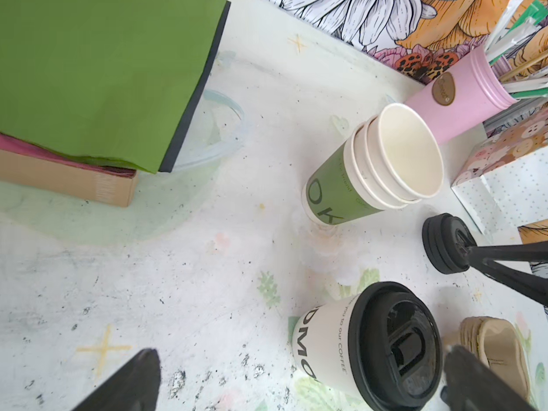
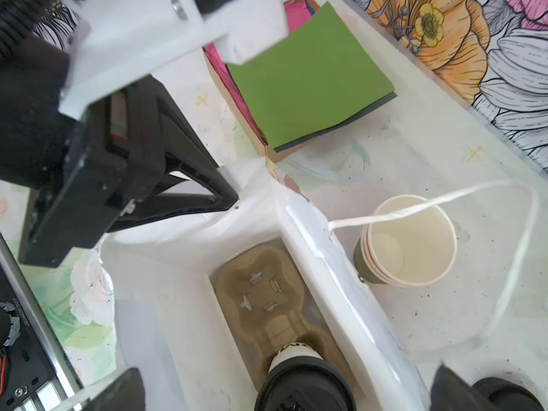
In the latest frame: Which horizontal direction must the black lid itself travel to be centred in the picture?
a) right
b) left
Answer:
b
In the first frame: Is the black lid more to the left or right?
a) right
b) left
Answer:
a
